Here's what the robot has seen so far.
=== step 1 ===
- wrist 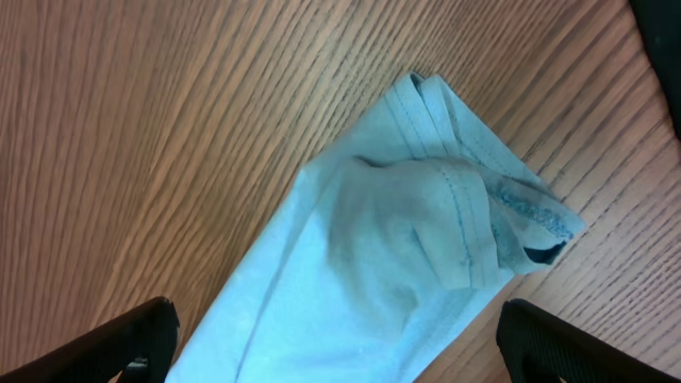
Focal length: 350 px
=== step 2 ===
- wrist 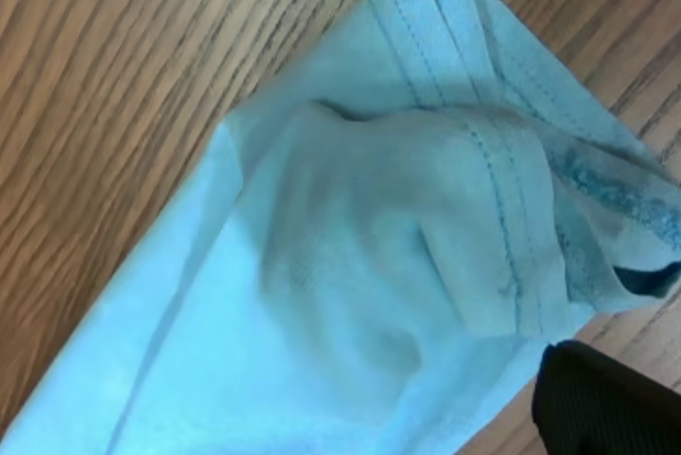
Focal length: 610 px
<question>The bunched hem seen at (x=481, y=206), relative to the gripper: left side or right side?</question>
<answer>From the hand's current position, the bunched hem seen at (x=481, y=206) is to the right.</answer>
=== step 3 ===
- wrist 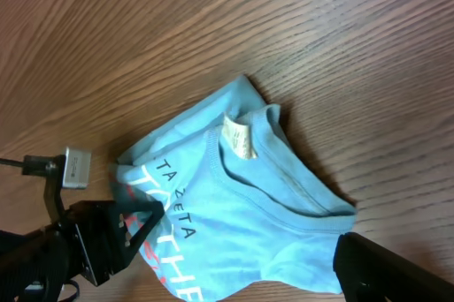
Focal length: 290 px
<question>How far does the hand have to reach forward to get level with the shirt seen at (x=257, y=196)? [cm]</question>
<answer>The fingertips would come level with the shirt seen at (x=257, y=196) after a forward move of 14.4 cm.</answer>
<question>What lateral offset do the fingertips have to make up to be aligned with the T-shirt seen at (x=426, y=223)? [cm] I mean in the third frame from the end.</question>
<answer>In the left-right direction, the T-shirt seen at (x=426, y=223) is displaced from the claw by 4.1 cm to the right.</answer>
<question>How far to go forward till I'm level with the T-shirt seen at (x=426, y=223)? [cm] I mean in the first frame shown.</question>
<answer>Ignoring sideways offset, the T-shirt seen at (x=426, y=223) is ahead of the fingertips along the tool axis by 6.6 cm.</answer>
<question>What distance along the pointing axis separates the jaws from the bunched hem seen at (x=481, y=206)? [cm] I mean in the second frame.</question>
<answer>The gripper's remaining advance to be level with the bunched hem seen at (x=481, y=206) is 6.6 cm.</answer>
